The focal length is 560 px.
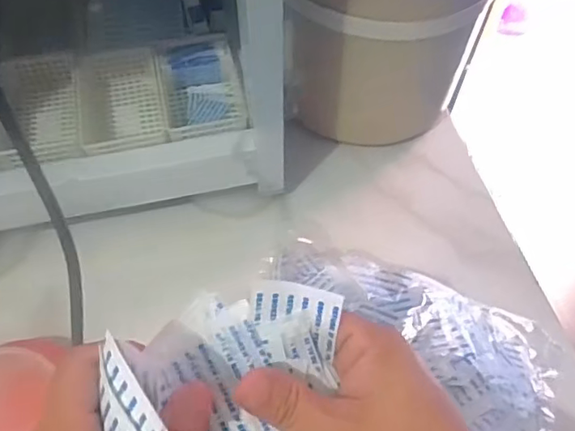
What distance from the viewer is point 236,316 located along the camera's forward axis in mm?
288

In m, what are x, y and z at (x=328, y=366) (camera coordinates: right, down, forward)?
(0.022, 0.081, 0.300)

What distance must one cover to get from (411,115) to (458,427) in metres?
0.399

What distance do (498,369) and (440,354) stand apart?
0.058 metres

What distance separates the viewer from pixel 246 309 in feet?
0.941

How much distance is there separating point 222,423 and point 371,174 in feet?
1.179

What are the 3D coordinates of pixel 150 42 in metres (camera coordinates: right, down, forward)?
(-0.139, -0.175, 0.563)

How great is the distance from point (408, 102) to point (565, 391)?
0.317 meters

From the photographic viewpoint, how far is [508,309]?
0.522 meters

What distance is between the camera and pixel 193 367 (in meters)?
0.285

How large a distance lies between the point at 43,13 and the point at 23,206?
227 millimetres

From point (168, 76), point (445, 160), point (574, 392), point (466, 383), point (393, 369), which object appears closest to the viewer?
point (393, 369)

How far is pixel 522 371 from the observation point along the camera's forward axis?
18.78 inches

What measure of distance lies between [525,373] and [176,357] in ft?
1.087

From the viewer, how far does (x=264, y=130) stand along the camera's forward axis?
1.626ft

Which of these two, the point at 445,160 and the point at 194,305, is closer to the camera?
the point at 194,305

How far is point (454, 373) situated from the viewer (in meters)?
0.435

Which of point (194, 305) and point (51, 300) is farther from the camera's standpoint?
point (51, 300)

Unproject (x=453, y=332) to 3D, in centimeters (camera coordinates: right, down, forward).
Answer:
(13.8, 9.7, 46.4)

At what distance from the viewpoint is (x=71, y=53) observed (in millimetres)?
571

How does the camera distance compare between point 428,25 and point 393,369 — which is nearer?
point 393,369

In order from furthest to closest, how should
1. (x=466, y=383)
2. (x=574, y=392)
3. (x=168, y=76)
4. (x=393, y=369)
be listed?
(x=168, y=76) → (x=574, y=392) → (x=466, y=383) → (x=393, y=369)

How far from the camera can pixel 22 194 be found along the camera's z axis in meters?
0.502
